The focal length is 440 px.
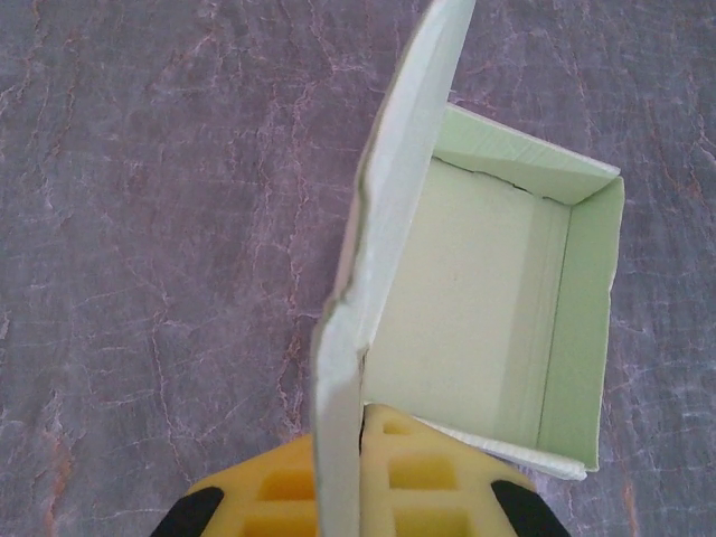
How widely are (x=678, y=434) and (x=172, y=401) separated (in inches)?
10.24

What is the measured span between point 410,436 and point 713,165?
32.4 cm

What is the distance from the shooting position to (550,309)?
0.781 ft

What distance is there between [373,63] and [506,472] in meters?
0.250

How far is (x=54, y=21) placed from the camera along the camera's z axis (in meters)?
0.235

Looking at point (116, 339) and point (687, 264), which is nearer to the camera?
point (116, 339)

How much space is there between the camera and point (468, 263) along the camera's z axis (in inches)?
9.31

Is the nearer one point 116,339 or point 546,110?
point 116,339

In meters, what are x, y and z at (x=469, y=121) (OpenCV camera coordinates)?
(0.058, -0.073, 0.218)

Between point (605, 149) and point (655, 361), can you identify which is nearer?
point (655, 361)

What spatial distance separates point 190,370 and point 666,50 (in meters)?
0.370

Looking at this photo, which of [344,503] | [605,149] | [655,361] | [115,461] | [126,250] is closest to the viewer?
[344,503]

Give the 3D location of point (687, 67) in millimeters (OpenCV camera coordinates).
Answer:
(233, -141, 304)

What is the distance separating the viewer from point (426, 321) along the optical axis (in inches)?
8.84

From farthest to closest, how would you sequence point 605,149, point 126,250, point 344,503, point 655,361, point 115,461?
point 605,149, point 655,361, point 126,250, point 115,461, point 344,503

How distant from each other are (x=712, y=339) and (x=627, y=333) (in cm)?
5.5

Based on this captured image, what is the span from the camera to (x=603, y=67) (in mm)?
292

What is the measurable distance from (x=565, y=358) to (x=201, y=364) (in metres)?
0.179

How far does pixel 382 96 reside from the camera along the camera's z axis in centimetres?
25.7

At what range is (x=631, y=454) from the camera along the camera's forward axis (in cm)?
22.7

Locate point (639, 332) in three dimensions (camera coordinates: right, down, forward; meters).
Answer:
(0.162, 0.036, 0.246)

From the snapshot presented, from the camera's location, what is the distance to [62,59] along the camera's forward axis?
0.755ft

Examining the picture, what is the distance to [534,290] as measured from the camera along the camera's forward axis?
0.785 ft
